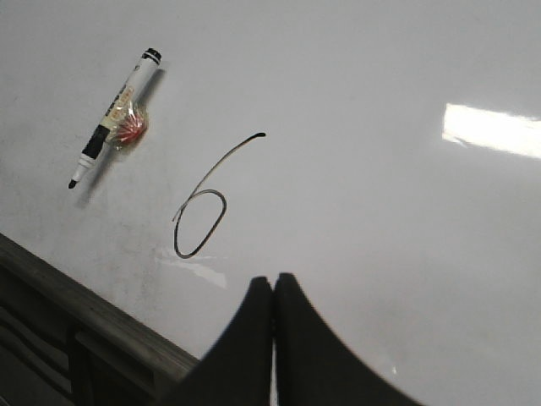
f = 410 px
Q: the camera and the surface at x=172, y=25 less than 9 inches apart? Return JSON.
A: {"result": false}
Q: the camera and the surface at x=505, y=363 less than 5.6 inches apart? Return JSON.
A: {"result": false}
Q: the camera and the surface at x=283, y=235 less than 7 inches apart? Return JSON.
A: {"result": false}
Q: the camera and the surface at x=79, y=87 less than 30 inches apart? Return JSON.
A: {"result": true}
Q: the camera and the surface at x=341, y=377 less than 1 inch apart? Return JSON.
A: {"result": false}
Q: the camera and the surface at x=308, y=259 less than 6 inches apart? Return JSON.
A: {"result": false}
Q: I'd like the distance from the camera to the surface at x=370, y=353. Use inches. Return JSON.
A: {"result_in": 9.4}
